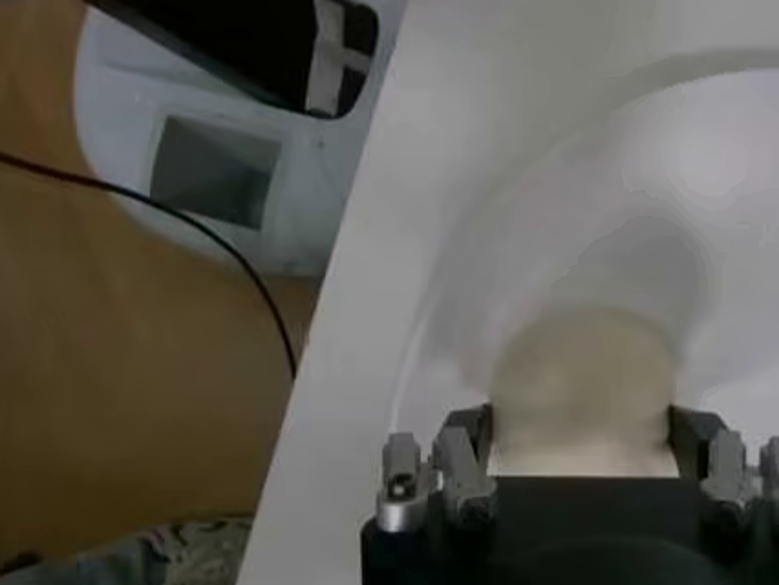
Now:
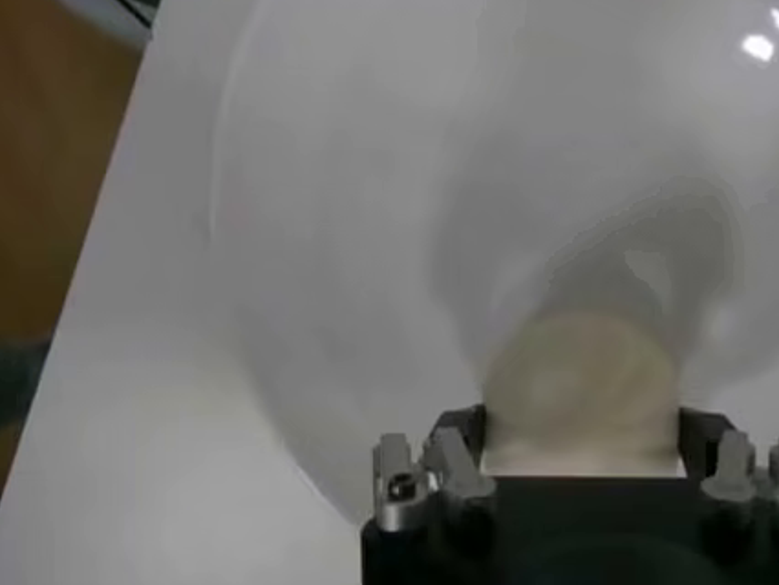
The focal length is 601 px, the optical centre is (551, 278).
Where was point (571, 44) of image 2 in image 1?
[699, 310]
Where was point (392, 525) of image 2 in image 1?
on the gripper
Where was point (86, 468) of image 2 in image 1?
out of view
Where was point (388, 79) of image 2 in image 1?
hidden
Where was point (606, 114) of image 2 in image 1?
[740, 370]
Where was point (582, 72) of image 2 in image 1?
[712, 333]
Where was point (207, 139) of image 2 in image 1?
[363, 429]
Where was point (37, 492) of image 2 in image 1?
out of view
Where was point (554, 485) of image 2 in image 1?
on the gripper
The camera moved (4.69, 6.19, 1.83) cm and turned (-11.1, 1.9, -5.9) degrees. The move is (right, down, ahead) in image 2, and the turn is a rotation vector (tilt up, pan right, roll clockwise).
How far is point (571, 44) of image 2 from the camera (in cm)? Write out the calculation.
In image 1: (699, 310)
Lens distortion: small
Corrected for the turn = (699, 310) rotated by (11.1, -1.9, 5.9) degrees = (681, 207)
Shift in y = 207 − 44 = 163 px
Pixels from centre = 207 − 278 = -71 px
Depth = (focal length × move down − pixels from centre × move ahead) / shift = (601 × 6.19 − (-71) × 1.83) / 163 = (3720.19 − (-129.93)) / 163 = 3850.12 / 163 = 23.6 cm
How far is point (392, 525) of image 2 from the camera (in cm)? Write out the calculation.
In image 1: it moves with the camera, so can't triangulate
Depth by eye ≈ 14.4 cm
